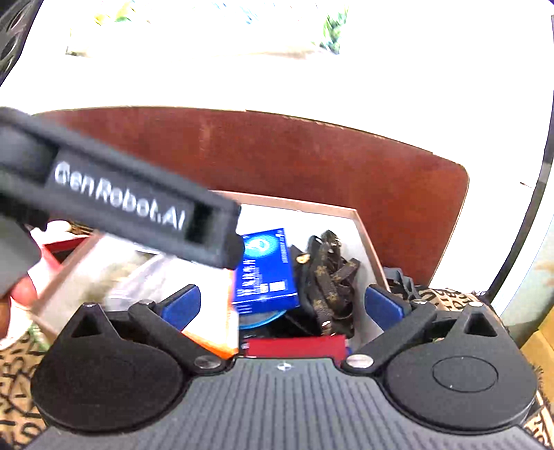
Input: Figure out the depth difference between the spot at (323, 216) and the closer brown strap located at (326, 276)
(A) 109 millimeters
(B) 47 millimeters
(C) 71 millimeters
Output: (A) 109 millimeters
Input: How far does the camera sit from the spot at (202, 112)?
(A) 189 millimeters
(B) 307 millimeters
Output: (B) 307 millimeters
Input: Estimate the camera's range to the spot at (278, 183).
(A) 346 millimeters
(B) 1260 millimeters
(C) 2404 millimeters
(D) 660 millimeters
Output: (A) 346 millimeters
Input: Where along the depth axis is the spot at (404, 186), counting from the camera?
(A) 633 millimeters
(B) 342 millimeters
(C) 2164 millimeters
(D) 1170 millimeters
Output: (B) 342 millimeters
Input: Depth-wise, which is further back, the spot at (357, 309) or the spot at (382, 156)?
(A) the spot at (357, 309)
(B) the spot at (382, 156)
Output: (B) the spot at (382, 156)
